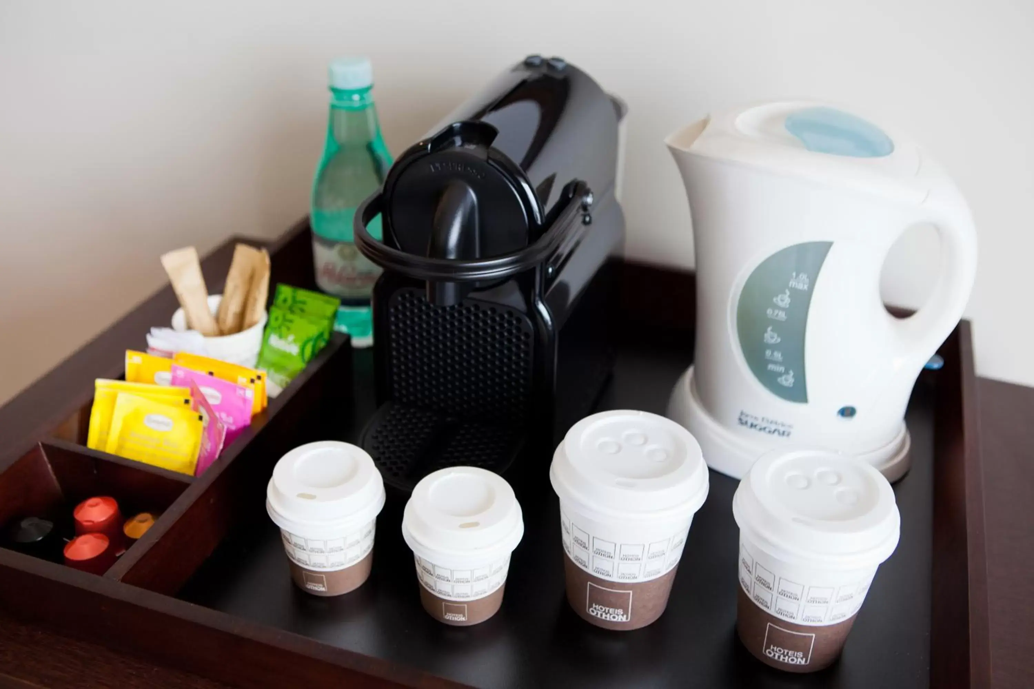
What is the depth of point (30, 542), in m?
0.638
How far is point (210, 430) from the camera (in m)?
0.692
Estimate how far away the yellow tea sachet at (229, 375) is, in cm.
72.3
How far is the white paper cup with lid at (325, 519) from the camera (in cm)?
61.2
